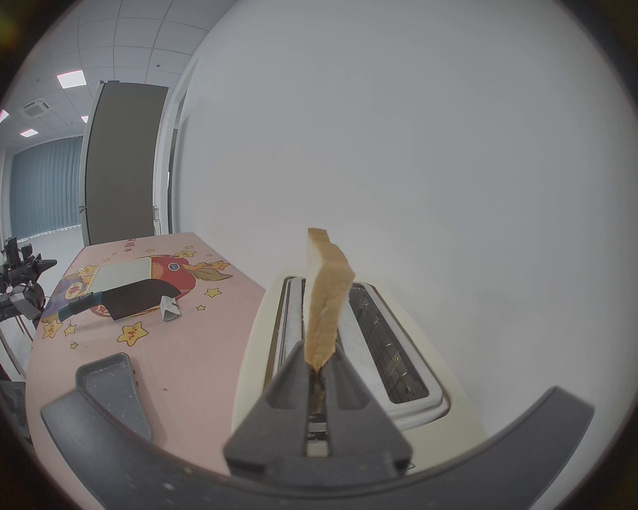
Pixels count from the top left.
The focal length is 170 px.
(1) farther from camera: the surface at (199, 256) or the surface at (229, 382)? Answer in a sentence.
Solution: The surface at (199, 256) is more distant.
(2) what is distance of the surface at (380, 388) to the camera
(Unit: millimeters) Answer in a sentence.
Solution: That's 69 mm.
(3) Find the depth of the surface at (374, 212). (Unit: millimeters) Tell me briefly.
Solution: About 225 mm from the camera.
